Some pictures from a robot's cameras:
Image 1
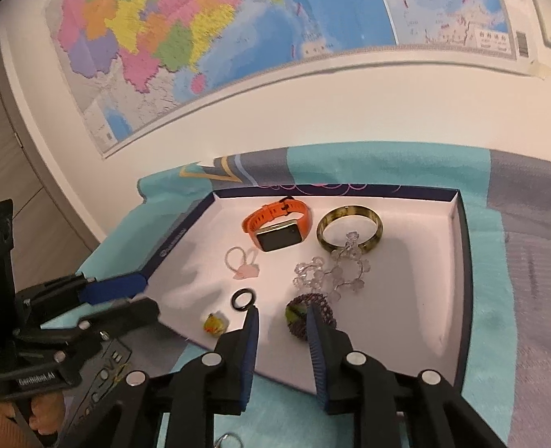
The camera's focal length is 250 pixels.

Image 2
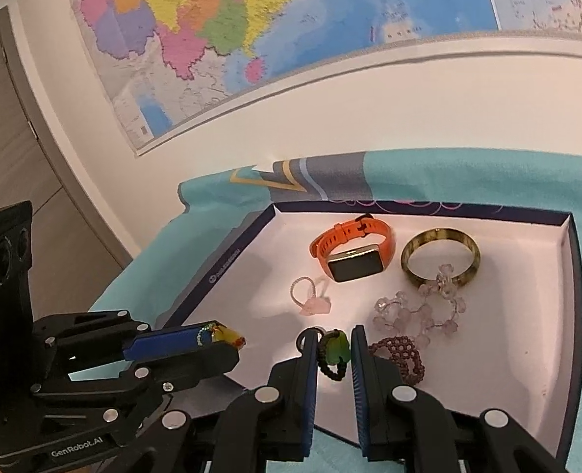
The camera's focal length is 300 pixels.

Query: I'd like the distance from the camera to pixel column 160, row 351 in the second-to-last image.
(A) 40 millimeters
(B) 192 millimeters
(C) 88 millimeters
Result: (B)
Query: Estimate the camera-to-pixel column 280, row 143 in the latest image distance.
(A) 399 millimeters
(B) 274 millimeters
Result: (A)
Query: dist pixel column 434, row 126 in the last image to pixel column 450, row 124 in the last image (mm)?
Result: 17 millimeters
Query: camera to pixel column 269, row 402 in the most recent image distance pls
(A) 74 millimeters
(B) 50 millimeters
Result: (A)
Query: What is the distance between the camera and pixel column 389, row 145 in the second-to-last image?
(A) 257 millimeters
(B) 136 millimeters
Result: (A)
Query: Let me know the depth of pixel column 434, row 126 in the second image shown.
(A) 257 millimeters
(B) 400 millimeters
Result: (A)
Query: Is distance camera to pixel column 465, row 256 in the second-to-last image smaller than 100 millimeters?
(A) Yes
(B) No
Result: (B)
